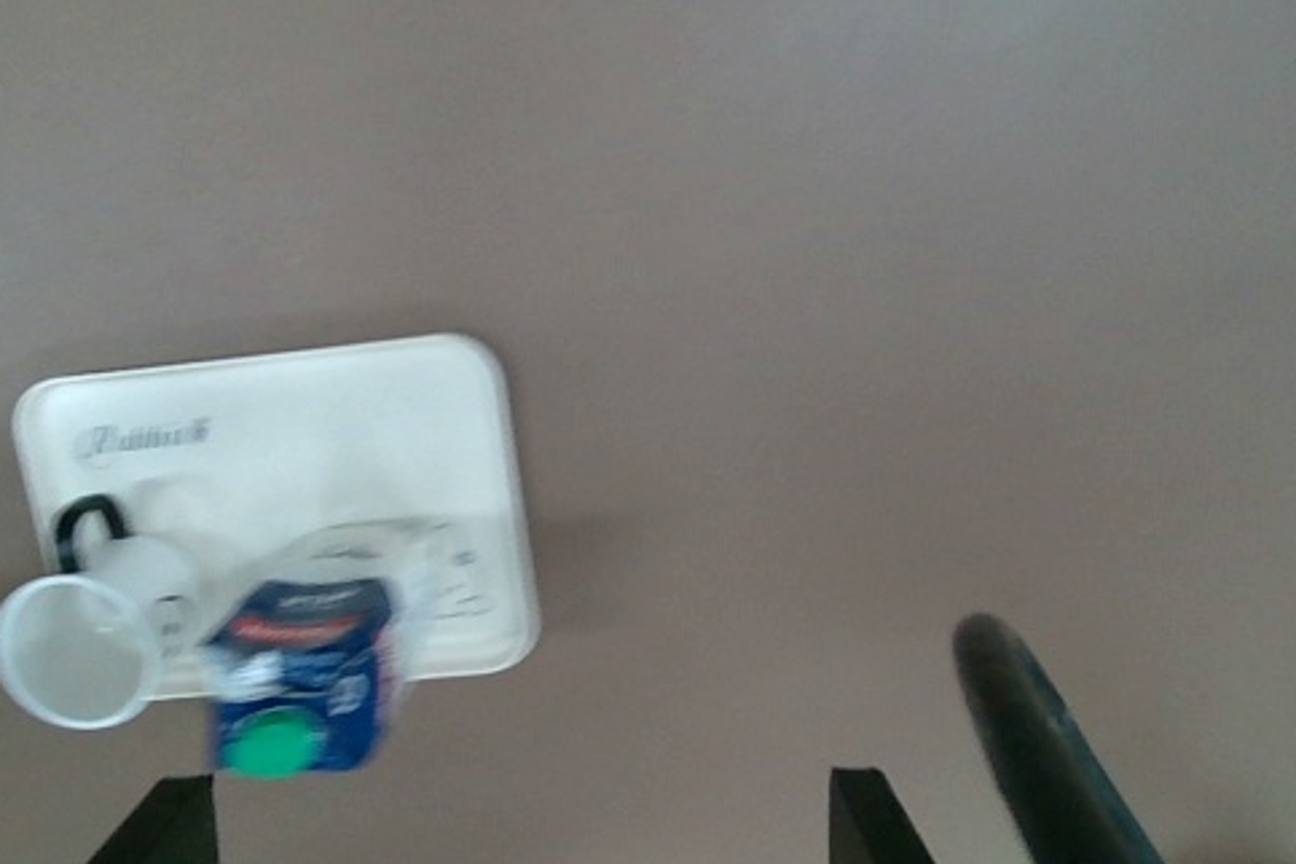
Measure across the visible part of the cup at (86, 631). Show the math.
Physical size ≈ 11.9 cm
Opposite edges: (27, 711), (154, 541)
Size in pixels = √((154 - 27)² + (711 - 541)²) = 212 px
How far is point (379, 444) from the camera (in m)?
0.640
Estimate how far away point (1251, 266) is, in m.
0.589
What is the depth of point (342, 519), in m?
0.654
